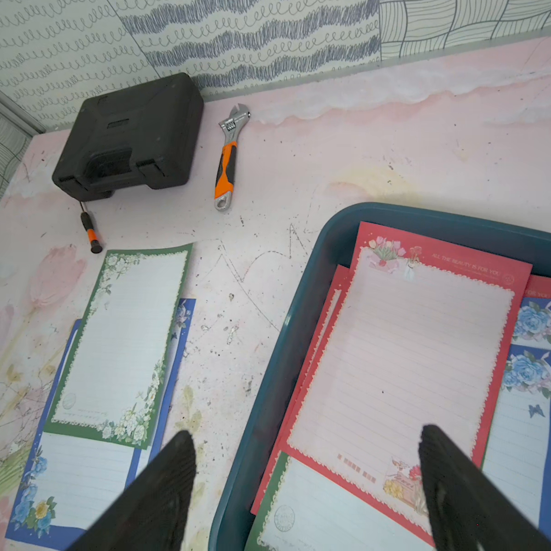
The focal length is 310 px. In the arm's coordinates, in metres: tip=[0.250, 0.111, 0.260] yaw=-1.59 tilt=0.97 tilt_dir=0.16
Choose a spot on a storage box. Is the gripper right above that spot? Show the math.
Storage box: at (486, 224)
Going straight down, the gripper lands at: (365, 443)
Error right in the image ~ 0.129 m
Error up in the image ~ 0.169 m
Image right, in the arm's axes = (cos(yaw), sin(yaw)) = (cos(-1.59), sin(-1.59)) = (-0.019, -1.000)
Image up, in the arm's axes = (-sin(yaw), cos(yaw)) = (1.000, -0.019)
Move = error right * image right + error up * image up = 0.129 * (-0.019, -1.000) + 0.169 * (1.000, -0.019) = (0.167, -0.132) m
Goal = tip + move = (0.250, 0.111) + (0.167, -0.132) = (0.417, -0.021) m
Length of the move = sqrt(0.167**2 + (-0.132)**2) = 0.213 m
Lined up (within 0.02 m)? 0.213 >= 0.02, so no
